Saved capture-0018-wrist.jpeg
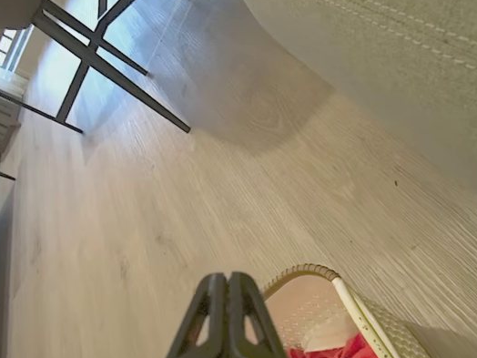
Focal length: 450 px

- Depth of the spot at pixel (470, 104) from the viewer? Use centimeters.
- The depth is 20.4 cm.
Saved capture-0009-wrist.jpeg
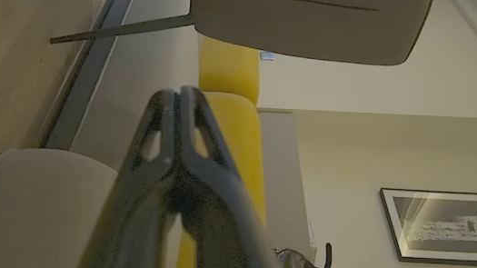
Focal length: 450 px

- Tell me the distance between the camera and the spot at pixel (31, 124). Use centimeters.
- 109.3 cm, roughly.
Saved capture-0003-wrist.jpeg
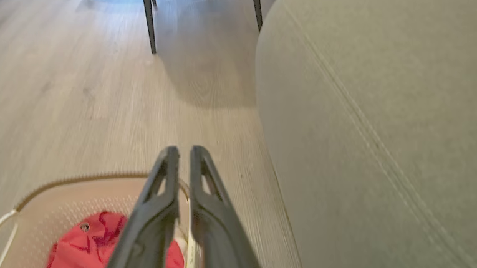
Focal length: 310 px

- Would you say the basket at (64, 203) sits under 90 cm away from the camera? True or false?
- True.
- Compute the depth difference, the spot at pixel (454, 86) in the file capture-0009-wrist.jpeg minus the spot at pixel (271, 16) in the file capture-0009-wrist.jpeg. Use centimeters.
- My estimate is 177.0 cm.
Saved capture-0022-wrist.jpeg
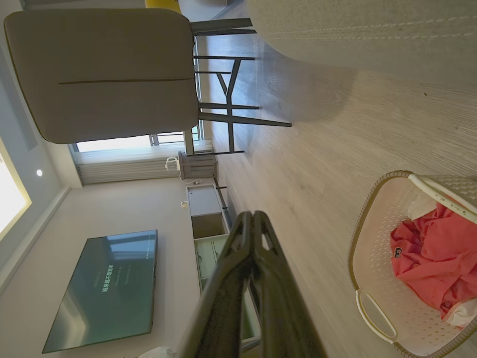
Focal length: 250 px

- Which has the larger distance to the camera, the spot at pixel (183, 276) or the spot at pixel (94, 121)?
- It's the spot at pixel (183, 276).
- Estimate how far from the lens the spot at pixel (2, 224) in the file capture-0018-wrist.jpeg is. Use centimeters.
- Roughly 252.4 cm from the viewpoint.
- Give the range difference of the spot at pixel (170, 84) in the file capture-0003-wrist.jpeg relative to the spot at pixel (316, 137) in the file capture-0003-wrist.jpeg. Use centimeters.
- About 56.0 cm.
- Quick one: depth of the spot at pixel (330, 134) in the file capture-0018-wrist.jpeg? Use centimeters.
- 71.4 cm.
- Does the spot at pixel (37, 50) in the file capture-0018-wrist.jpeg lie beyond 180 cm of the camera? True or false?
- True.
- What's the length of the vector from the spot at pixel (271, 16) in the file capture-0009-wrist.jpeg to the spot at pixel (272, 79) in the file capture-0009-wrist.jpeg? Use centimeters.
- Somewhere around 175.8 cm.
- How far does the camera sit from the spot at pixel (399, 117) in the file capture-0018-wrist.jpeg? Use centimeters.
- The depth is 29.5 cm.
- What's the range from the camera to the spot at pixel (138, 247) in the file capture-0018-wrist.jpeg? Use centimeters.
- Depth: 108.0 cm.
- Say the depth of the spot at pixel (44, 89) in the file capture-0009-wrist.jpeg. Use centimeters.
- The depth is 113.5 cm.
